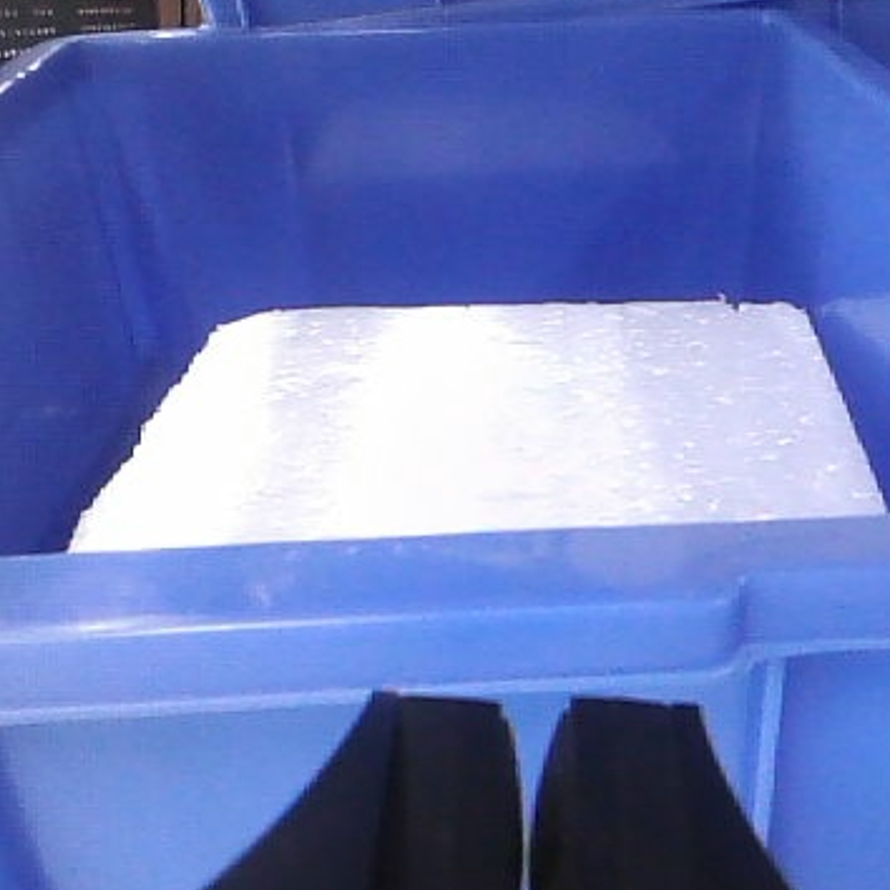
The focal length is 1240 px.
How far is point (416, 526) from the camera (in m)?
0.371
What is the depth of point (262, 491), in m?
0.389
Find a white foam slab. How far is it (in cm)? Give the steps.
Position in the image: (499, 428)
Edge pixels: (141, 434), (844, 400)
Size in pixels = √((844 − 141)² + (434 − 400)²) = 704 px
True size ≈ 24.3 cm
Depth = focal length × true size ÷ size in pixels = 1240 × 24.3 ÷ 704 = 42.8 cm
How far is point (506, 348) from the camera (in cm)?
48.2
